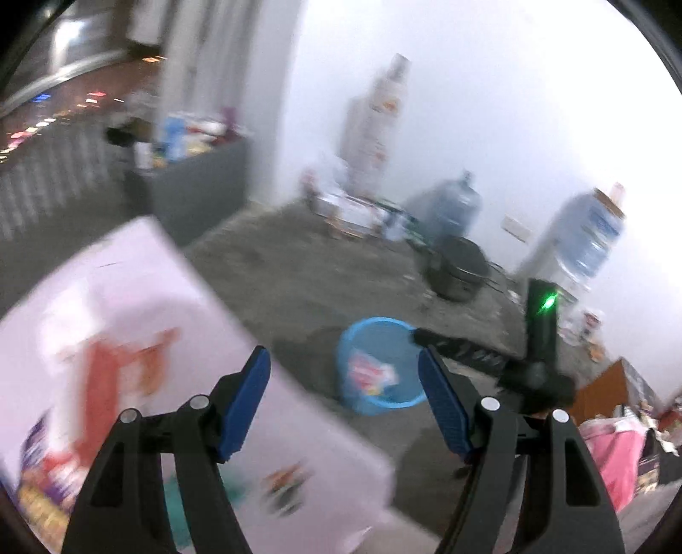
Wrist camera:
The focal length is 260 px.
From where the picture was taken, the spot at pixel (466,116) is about 103.4 centimetres away.
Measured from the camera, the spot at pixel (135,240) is 35.1 centimetres away.
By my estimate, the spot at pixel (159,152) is 78.1 centimetres from the camera.
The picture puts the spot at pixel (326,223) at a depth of 135.9 centimetres.
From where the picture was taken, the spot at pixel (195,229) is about 102.7 centimetres away.
